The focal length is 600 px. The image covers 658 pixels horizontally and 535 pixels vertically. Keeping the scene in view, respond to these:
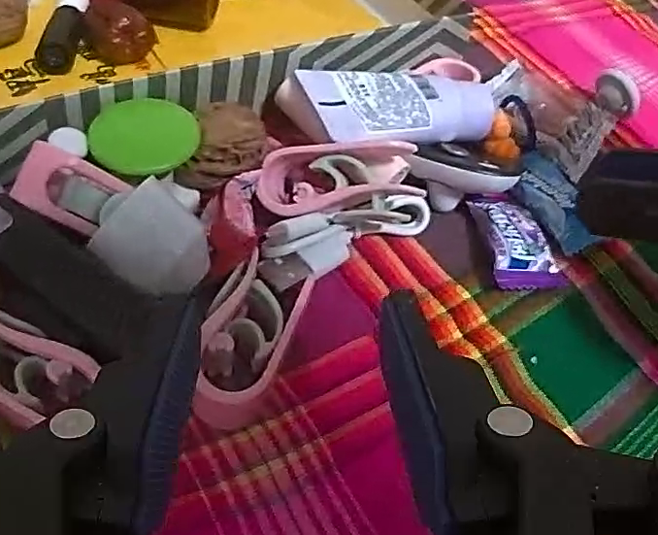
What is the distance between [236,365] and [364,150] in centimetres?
7.4

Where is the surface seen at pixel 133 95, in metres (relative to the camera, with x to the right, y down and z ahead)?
(-0.060, -0.052, 0.171)

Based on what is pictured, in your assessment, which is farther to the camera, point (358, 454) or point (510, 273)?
point (510, 273)

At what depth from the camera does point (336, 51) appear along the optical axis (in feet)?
0.659

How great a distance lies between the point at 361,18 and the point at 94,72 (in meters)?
0.134

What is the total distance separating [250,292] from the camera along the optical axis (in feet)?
0.511

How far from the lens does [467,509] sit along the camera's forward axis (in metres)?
0.073

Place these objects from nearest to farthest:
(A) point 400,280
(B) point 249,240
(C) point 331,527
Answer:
(C) point 331,527
(B) point 249,240
(A) point 400,280

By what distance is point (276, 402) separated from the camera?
15.3 centimetres

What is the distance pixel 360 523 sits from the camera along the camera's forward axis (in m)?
0.136

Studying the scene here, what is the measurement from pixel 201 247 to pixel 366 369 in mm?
55

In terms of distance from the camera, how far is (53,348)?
13.0 cm

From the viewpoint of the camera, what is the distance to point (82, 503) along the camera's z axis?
0.070 meters

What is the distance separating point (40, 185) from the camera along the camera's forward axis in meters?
0.143

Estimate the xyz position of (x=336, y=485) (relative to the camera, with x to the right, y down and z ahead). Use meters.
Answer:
(0.002, 0.054, 0.141)

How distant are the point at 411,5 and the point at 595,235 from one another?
0.145 meters

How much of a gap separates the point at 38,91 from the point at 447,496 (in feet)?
0.661

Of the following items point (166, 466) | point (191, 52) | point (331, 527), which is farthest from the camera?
point (191, 52)

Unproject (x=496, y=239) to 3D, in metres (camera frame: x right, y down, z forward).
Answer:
(0.053, -0.008, 0.186)

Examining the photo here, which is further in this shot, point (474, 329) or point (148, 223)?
point (474, 329)

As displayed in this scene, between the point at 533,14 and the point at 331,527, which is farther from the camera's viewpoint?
the point at 533,14

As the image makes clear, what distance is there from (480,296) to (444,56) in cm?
11.1

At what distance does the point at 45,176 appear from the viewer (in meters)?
0.145
